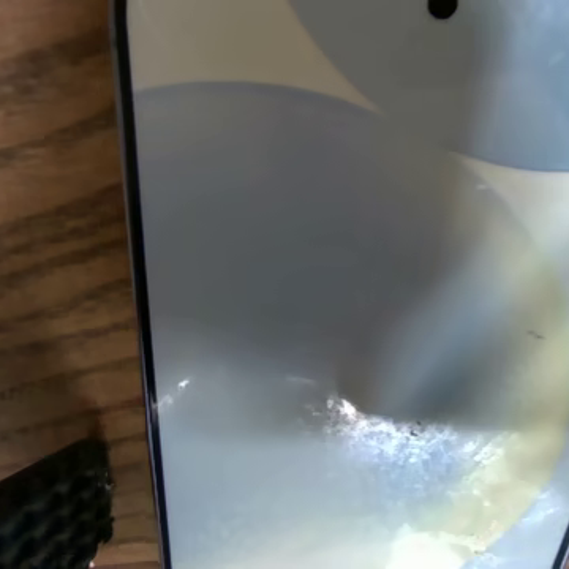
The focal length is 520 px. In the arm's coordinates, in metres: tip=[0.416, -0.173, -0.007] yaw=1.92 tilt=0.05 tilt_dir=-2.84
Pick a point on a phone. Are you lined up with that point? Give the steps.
Phone: pixel (380, 269)
Going straight down, the gripper lands at: (343, 467)
Offset right in the image: about 0.005 m
Offset up in the image: about 0.042 m
Image right, in the arm's axes = (cos(yaw), sin(yaw)) = (cos(1.92), sin(1.92)) = (-0.342, 0.940)
Image up, in the arm's axes = (-sin(yaw), cos(yaw)) = (-0.940, -0.342)
Move = offset right * image right + offset up * image up = 0.005 * (-0.342, 0.940) + 0.042 * (-0.940, -0.342) = (-0.041, -0.010) m
Target = tip + move = (0.416, -0.173) + (-0.041, -0.010) = (0.375, -0.183) m
Distance to move = sqrt((-0.041)^2 + (-0.010)^2) = 0.042 m
Lined up (within 0.02 m)? 0.042 >= 0.02, so no
